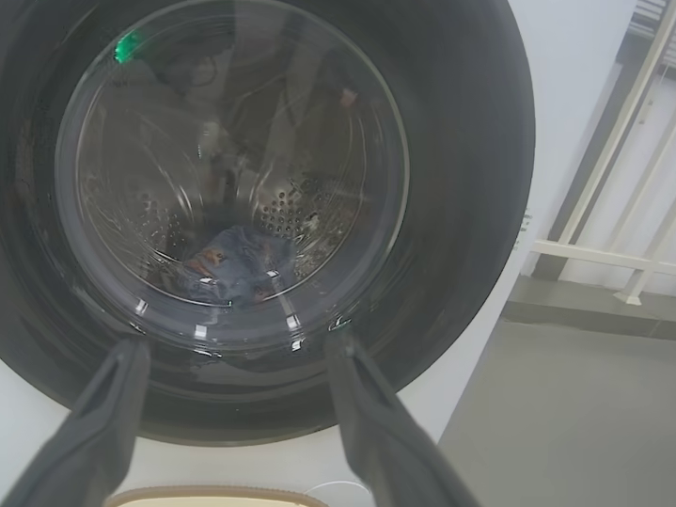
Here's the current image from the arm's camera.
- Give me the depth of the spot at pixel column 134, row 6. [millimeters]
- Around 305 millimeters.
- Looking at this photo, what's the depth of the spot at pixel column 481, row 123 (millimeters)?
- Around 383 millimeters.
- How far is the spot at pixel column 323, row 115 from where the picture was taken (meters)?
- Around 0.400 meters.
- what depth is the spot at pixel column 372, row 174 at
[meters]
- Around 0.427 meters.
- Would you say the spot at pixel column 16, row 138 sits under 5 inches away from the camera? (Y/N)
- N.
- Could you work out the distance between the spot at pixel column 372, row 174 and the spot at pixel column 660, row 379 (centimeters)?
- Around 139.7 centimeters.
